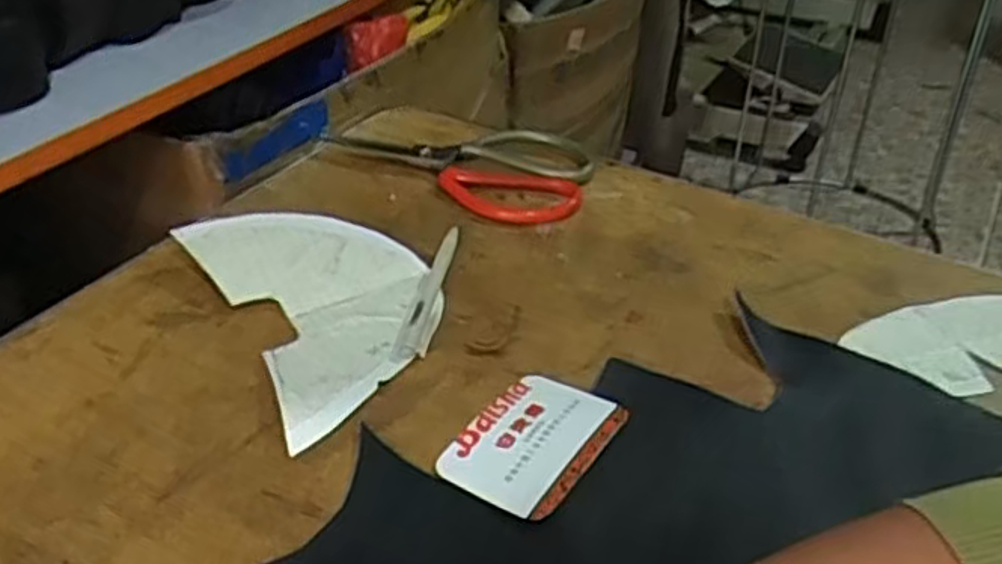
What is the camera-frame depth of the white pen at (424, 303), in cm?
54.6
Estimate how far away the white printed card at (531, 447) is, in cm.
44.6
